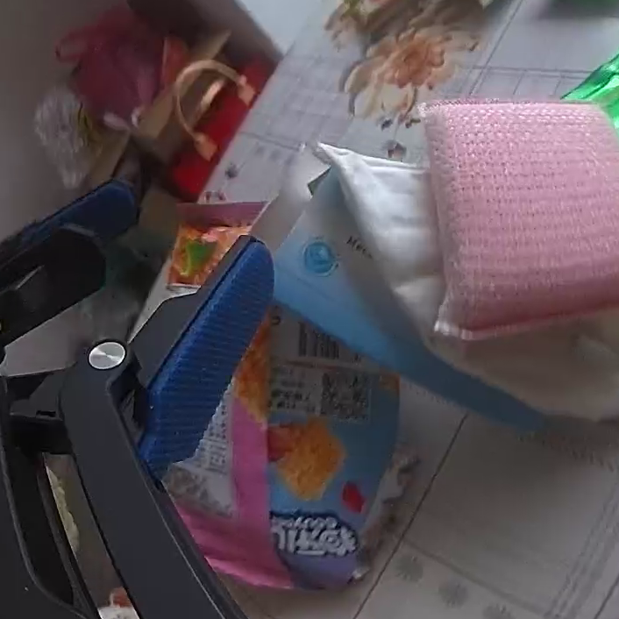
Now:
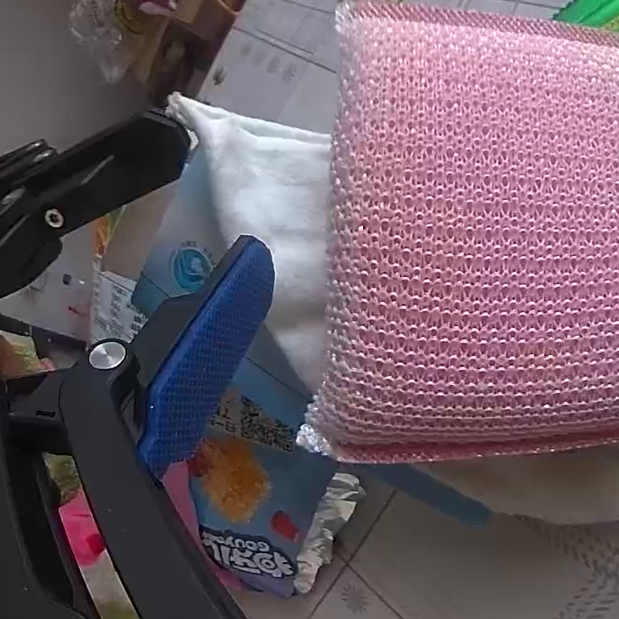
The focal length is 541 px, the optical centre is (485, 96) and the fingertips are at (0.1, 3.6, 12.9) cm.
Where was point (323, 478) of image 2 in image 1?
[390, 446]
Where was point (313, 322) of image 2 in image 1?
[421, 275]
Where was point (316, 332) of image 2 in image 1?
[425, 281]
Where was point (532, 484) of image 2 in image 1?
[569, 380]
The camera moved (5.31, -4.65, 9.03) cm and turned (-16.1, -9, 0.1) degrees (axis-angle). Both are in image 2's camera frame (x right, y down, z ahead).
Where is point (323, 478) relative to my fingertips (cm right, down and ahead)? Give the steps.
In image 1: (390, 446)
Lens distortion: too large to triangulate
Depth by eye ≈ 15.9 cm
Right of the camera ≈ -6.1 cm
Down from the camera ≈ 14.4 cm
Offset = (right, down, depth) − fingertips = (-6.1, 14.4, 15.9) − (0.1, 3.6, 12.9) = (-6.2, 10.8, 3.0) cm
Between the fingers? no
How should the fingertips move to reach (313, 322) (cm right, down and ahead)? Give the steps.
In image 1: (421, 275)
Lens distortion: noticeable, but triangulation still works here
Corrected for the turn = (421, 275) rotated by (16.1, 9, -0.1) degrees = (508, 116)
Shift in y = 116 − 322 = -206 px
Pixels from centre = 116 − 96 = 20 px
Depth = (focal length × move down − pixels from centre × move ahead) ÷ shift = (541 × (-4.65) − 20 × 9.03) ÷ (-206) = (-2515.65 − 180.6) ÷ (-206) = -2696.25 ÷ (-206) = 13.1 cm
Right of the camera ≈ -4.6 cm
Down from the camera ≈ 6.1 cm
Offset = (right, down, depth) − fingertips = (-4.6, 6.1, 13.1) − (0.1, 3.6, 12.9) = (-4.7, 2.5, 0.2) cm
Between the fingers? no
